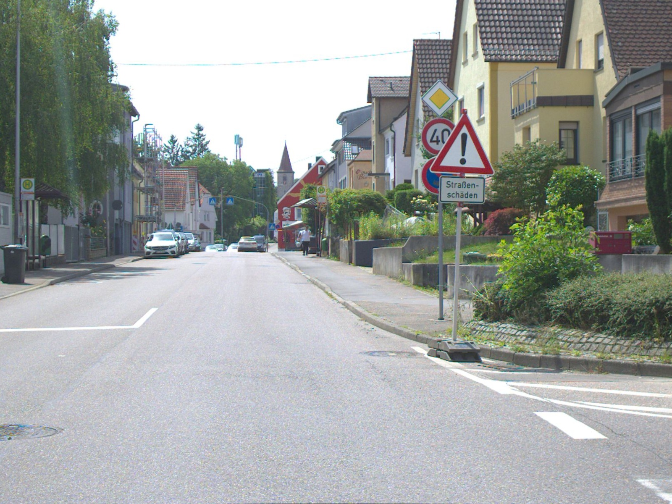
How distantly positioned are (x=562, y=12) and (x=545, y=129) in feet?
47.1

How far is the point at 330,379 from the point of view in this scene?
47.8 ft

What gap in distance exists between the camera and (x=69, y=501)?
25.8 ft

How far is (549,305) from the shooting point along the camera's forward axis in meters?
18.1

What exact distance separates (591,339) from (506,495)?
8.90 meters

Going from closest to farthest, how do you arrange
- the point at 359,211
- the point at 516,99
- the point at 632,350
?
the point at 632,350 < the point at 516,99 < the point at 359,211

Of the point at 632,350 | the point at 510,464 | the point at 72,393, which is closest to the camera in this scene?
the point at 510,464

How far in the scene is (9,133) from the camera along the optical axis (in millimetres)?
48664

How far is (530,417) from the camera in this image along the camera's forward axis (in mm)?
11569

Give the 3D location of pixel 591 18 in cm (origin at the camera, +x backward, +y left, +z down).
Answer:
(-4723, -841, -762)

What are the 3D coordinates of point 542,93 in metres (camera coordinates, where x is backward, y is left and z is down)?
(-48.96, -7.02, -5.36)

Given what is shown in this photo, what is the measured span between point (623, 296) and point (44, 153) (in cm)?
3694

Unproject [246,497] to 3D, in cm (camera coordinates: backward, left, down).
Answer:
(-801, 50, 136)

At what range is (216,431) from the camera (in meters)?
10.5

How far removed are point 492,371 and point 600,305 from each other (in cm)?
216

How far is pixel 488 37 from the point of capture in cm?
6106

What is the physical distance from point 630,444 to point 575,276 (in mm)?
8173

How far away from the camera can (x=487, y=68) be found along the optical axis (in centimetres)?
6058

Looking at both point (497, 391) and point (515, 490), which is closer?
point (515, 490)

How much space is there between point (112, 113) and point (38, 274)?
1081cm

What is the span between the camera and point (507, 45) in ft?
189

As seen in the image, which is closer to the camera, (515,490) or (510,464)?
(515,490)

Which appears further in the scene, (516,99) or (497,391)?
(516,99)
